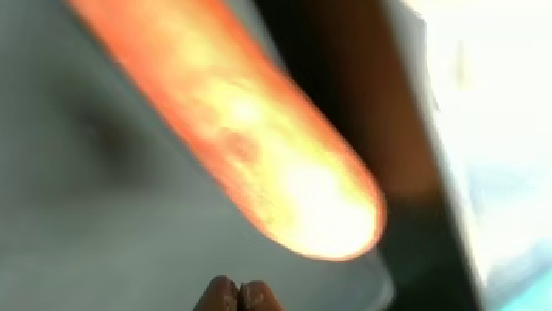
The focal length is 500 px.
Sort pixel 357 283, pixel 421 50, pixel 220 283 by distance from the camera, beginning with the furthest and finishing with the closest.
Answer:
1. pixel 357 283
2. pixel 421 50
3. pixel 220 283

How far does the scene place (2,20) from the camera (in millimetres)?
86

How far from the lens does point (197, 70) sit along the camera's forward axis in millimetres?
89

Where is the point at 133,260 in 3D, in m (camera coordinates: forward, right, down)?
(0.125, -0.036, 0.026)

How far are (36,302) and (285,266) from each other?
0.07 meters

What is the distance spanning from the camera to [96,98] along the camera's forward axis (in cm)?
10.1

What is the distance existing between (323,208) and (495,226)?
109 millimetres

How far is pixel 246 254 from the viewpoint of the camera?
145 mm

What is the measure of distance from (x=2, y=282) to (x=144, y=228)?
0.03m

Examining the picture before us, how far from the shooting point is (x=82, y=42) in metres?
0.09

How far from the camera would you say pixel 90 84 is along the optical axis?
0.324 feet

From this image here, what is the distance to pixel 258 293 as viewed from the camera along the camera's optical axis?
0.281ft

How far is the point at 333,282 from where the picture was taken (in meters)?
0.17

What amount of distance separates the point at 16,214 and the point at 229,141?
1.98 inches

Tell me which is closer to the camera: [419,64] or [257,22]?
[257,22]

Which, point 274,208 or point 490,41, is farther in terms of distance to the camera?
point 490,41

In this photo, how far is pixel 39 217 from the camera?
10.8 centimetres

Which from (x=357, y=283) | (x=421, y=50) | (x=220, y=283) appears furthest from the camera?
(x=357, y=283)

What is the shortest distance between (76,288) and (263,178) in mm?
57

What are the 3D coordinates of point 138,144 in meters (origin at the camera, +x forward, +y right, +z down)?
(0.111, -0.031, -0.002)

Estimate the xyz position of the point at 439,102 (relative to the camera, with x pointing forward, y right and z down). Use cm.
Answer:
(14.7, 4.7, -1.5)

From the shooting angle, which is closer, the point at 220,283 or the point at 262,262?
the point at 220,283
